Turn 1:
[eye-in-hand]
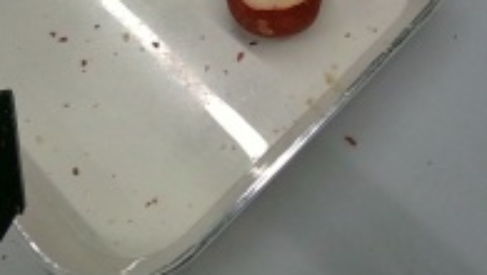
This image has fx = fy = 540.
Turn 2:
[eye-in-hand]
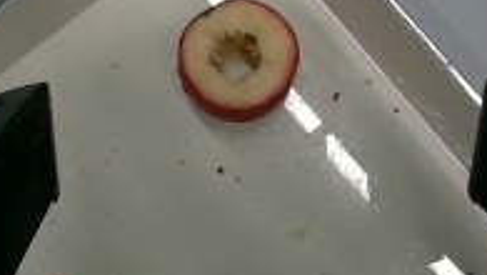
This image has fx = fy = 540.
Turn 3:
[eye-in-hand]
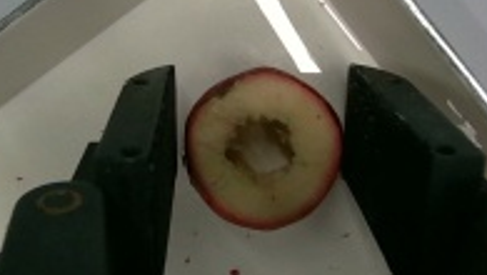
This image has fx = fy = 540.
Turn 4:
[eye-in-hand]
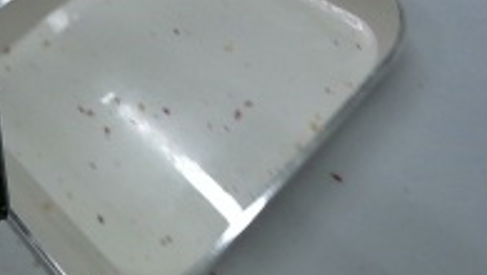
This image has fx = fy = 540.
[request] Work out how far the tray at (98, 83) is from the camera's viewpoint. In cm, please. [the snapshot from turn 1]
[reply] 16.7 cm
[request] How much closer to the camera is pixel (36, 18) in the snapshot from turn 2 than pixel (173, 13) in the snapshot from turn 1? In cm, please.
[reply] 2.9 cm
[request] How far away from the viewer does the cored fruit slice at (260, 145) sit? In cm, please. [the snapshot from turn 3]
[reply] 10.1 cm
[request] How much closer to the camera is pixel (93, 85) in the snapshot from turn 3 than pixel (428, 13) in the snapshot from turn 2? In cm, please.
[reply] 2.7 cm
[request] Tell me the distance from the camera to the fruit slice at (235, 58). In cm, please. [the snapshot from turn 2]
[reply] 13.1 cm
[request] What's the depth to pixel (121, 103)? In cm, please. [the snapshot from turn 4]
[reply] 20.9 cm
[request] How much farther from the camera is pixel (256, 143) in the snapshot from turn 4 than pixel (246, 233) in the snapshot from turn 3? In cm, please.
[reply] 7.5 cm
